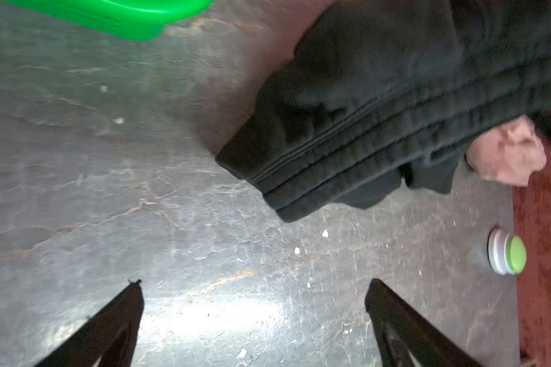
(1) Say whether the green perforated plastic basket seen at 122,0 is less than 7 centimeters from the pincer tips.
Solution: no
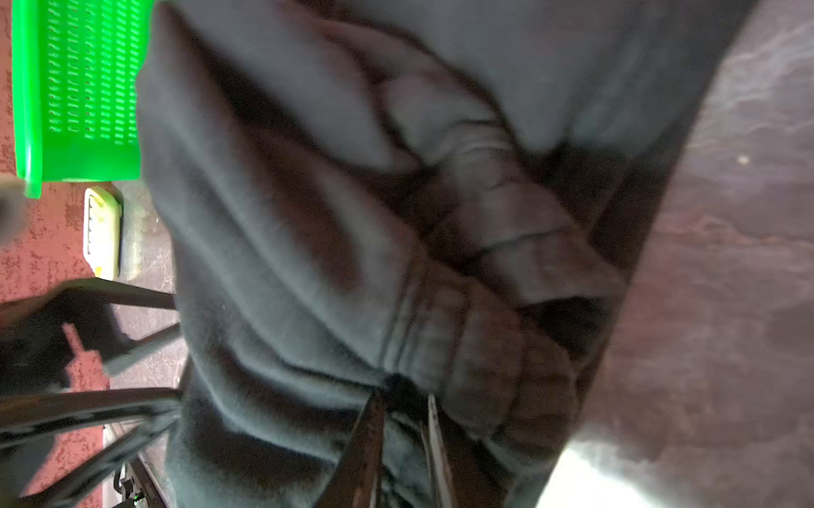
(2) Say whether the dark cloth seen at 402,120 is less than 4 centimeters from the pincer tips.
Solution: no
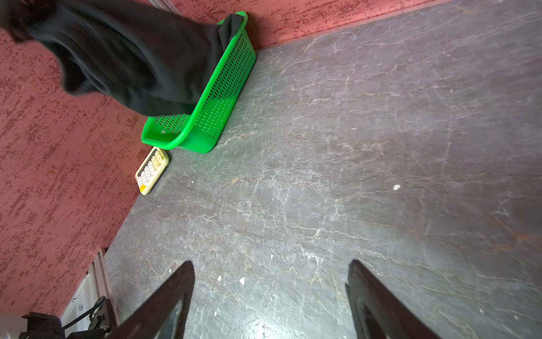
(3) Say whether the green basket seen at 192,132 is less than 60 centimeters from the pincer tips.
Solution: yes
